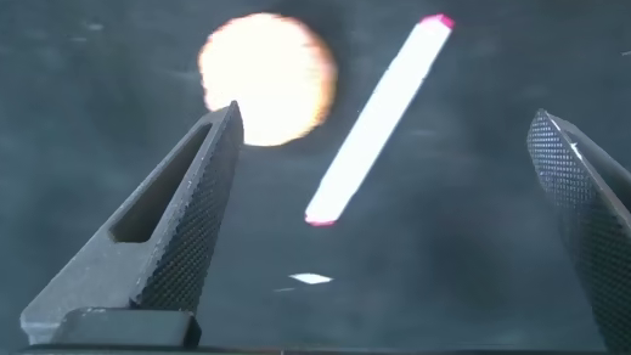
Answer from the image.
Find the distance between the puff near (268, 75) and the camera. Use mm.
234 mm

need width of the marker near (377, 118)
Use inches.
1.0 in

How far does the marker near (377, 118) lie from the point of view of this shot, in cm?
25.3 cm

